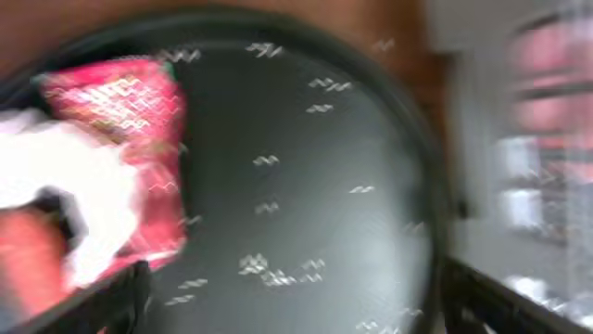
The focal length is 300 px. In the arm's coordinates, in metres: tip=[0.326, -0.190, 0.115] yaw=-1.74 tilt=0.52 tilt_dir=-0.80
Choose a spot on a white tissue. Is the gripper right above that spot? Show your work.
White tissue: pixel (82, 169)
Going straight down, the gripper lands at: (240, 208)
Gap right in the image ≈ -0.086 m
Gap up in the image ≈ 0.030 m
Image right, in the arm's axes = (cos(yaw), sin(yaw)) = (cos(-1.74), sin(-1.74)) = (-0.168, -0.986)
Image up, in the arm's axes = (-sin(yaw), cos(yaw)) = (0.986, -0.168)
Move = gap right × image right + gap up × image up = -0.086 × (-0.168, -0.986) + 0.030 × (0.986, -0.168) = (0.044, 0.080) m
Goal = tip + move = (0.326, -0.190) + (0.044, 0.080) = (0.370, -0.110) m
Length of the move = √(0.044² + 0.080²) = 0.091 m
Lined up (within 0.02 m)? 0.091 ≥ 0.02, so no
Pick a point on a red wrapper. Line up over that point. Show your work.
Red wrapper: pixel (130, 139)
Going straight down, the gripper lands at: (240, 208)
Gap right in the image ≈ -0.065 m
Gap up in the image ≈ 0.046 m
Image right, in the arm's axes = (cos(yaw), sin(yaw)) = (cos(-1.74), sin(-1.74)) = (-0.168, -0.986)
Image up, in the arm's axes = (-sin(yaw), cos(yaw)) = (0.986, -0.168)
Move = gap right × image right + gap up × image up = -0.065 × (-0.168, -0.986) + 0.046 × (0.986, -0.168) = (0.056, 0.056) m
Goal = tip + move = (0.326, -0.190) + (0.056, 0.056) = (0.382, -0.134) m
Length of the move = √(0.056² + 0.056²) = 0.079 m
Lined up to begin with (within 0.02 m)? 0.079 ≥ 0.02, so no
